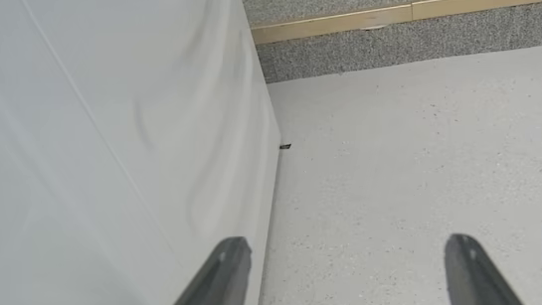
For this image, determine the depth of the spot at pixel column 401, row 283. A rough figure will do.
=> around 553 mm
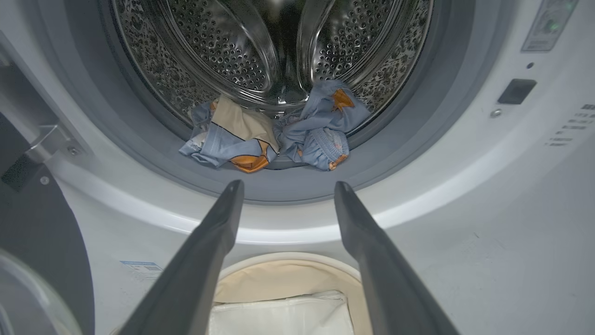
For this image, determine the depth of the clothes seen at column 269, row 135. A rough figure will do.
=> around 320 mm
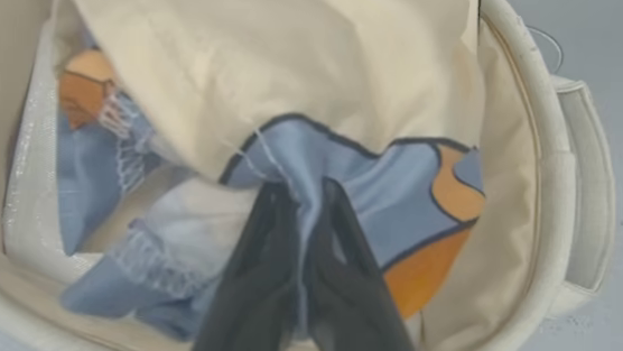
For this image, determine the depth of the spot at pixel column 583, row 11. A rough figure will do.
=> around 351 mm
